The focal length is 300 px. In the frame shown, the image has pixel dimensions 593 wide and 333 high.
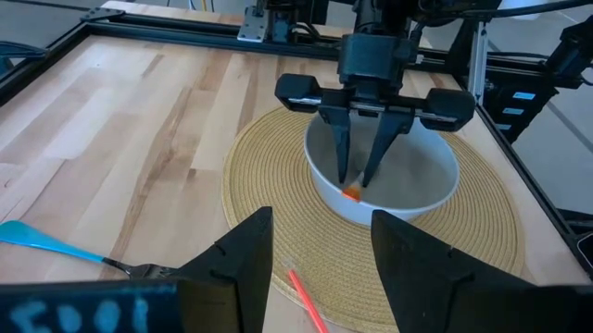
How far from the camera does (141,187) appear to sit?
337mm

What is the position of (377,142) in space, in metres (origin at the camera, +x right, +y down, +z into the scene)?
(0.076, -0.026, 0.291)

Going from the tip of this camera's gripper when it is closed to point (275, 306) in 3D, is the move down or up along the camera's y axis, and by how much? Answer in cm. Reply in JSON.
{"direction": "down", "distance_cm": 10.2}

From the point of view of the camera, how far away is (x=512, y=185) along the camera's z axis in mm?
405

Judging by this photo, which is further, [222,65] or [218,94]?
[222,65]

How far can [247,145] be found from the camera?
398 mm

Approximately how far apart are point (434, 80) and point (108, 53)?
0.611 meters

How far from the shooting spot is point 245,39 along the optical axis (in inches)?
22.82

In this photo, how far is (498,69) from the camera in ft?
1.976

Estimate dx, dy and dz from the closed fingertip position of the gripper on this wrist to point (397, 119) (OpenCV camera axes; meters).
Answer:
(0.080, -0.065, 0.167)

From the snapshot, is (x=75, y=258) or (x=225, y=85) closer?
(x=75, y=258)

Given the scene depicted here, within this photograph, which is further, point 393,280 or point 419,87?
point 419,87

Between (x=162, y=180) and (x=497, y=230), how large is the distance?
1.287 ft

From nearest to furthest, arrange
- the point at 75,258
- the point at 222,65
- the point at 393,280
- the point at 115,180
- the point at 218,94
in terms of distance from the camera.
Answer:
the point at 393,280
the point at 75,258
the point at 115,180
the point at 218,94
the point at 222,65

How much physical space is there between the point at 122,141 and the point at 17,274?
180 mm

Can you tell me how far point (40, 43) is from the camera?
1.596 ft

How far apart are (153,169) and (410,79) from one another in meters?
0.487

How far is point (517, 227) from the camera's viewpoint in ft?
1.153

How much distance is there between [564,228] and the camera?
35.6 centimetres

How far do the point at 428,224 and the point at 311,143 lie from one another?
162 millimetres

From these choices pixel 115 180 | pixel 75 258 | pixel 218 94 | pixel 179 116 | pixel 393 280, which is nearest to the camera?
pixel 393 280

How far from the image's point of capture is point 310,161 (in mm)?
298

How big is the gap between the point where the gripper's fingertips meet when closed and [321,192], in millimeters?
204

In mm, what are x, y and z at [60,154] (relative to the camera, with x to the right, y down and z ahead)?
(-286, -17, 355)

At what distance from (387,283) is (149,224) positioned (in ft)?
0.920

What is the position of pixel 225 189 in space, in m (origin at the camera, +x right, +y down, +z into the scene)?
(-0.084, 0.023, 0.343)

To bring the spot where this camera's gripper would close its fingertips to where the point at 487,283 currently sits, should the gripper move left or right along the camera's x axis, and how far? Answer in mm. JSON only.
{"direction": "right", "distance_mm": 27}
